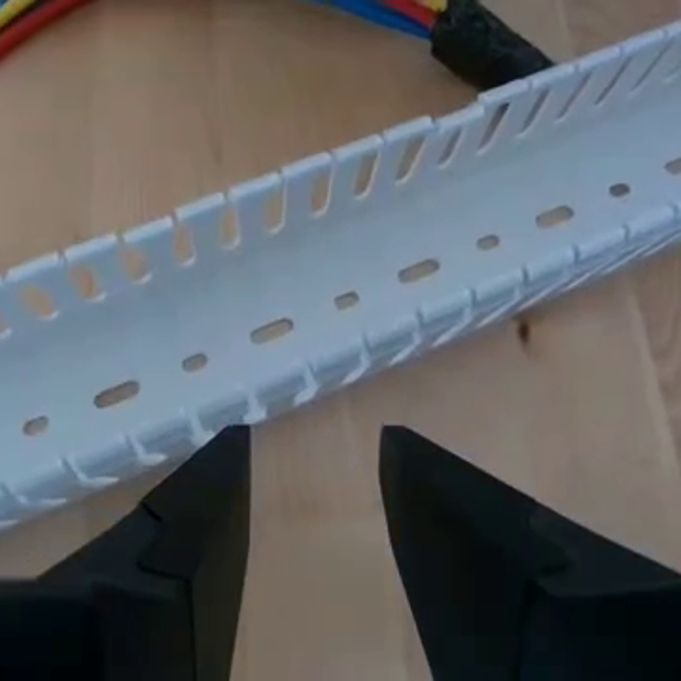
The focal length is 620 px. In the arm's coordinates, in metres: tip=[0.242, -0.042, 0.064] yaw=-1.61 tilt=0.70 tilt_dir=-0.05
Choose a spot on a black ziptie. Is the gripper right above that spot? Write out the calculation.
Black ziptie: pixel (492, 57)
Spot straight below the gripper: (302, 494)
Offset right in the picture ≈ 0.066 m
Offset up in the picture ≈ 0.141 m
Picture right, in the arm's axes = (cos(yaw), sin(yaw)) = (cos(-1.61), sin(-1.61)) = (-0.039, -0.999)
Picture up, in the arm's axes = (-sin(yaw), cos(yaw)) = (0.999, -0.039)
Move = offset right * picture right + offset up * picture up = 0.066 * (-0.039, -0.999) + 0.141 * (0.999, -0.039) = (0.138, -0.071) m
Goal = tip + move = (0.242, -0.042) + (0.138, -0.071) = (0.380, -0.113) m
Length of the move = sqrt(0.138^2 + (-0.071)^2) = 0.155 m
Lined up (within 0.02 m)? 0.155 >= 0.02, so no
